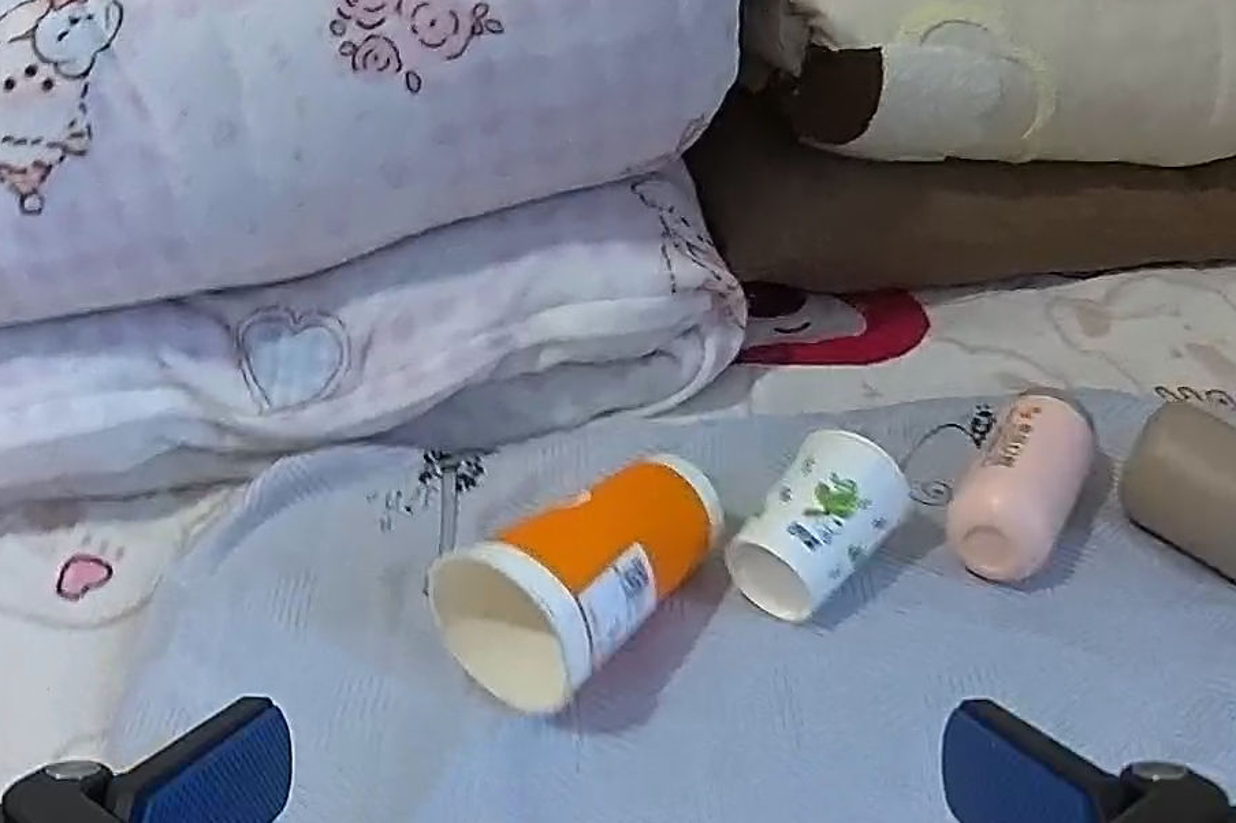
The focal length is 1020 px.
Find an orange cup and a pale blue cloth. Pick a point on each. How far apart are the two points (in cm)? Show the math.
Orange cup: pixel (536, 603), depth ≈ 41.6 cm
Pale blue cloth: pixel (741, 782), depth ≈ 43.4 cm
Difference across the image ≈ 12.2 cm
Depth difference = 43.4 - 41.6 = 1.8 cm
Distance = √(difference across the image² + depth difference²) = √(12.2² + 1.8²) = 12.3 cm
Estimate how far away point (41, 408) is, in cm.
53.4
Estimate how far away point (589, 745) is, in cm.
45.3
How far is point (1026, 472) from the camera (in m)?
0.494
